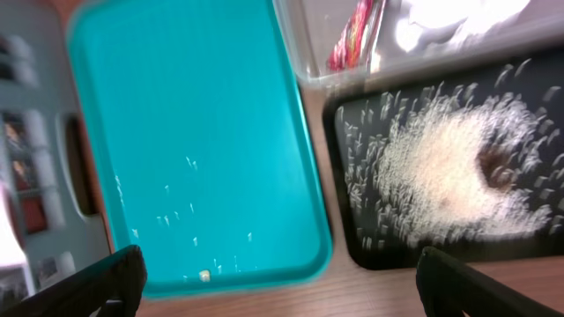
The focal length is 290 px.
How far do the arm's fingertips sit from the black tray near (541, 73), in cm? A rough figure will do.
32
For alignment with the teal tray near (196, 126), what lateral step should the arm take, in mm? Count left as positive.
107
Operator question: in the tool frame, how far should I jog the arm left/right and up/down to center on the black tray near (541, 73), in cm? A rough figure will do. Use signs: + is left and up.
-25, 3
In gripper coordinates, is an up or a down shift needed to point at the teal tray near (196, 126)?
down
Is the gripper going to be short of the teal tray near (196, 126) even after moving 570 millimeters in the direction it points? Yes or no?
no
